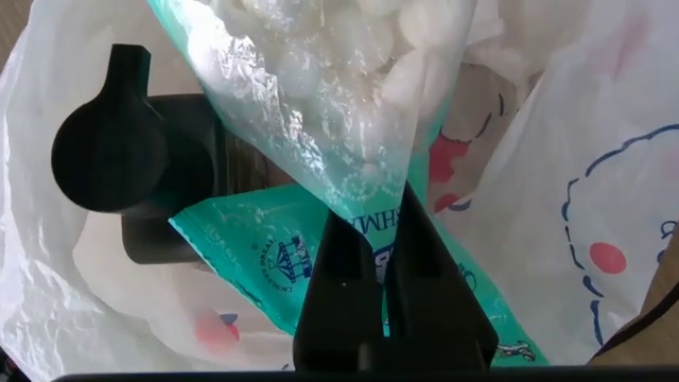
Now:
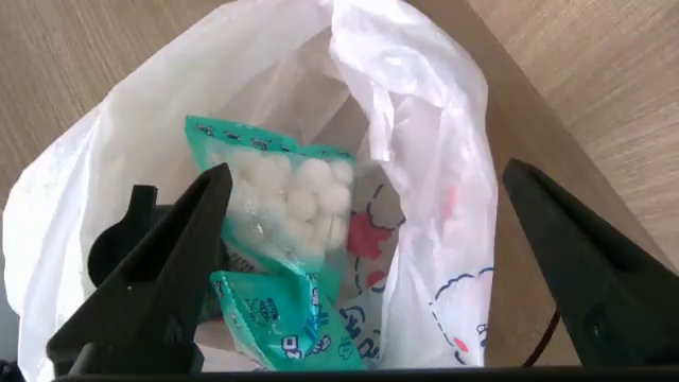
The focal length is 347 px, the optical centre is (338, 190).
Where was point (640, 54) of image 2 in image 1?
out of view
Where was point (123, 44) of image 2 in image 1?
out of view
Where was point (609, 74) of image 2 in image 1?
out of view
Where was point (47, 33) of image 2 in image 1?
out of view
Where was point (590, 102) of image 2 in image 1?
out of view
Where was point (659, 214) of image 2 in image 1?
out of view
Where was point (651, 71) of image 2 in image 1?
out of view
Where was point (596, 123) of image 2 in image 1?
out of view
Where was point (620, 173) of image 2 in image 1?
out of view
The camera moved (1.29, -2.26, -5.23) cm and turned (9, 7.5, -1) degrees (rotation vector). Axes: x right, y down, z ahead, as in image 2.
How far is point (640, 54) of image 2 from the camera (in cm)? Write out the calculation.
Same point in image 1: out of view, so can't triangulate
Depth ≈ 24.5 cm
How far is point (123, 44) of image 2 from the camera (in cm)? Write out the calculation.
Same point in image 1: out of view, so can't triangulate
Depth ≈ 30.6 cm
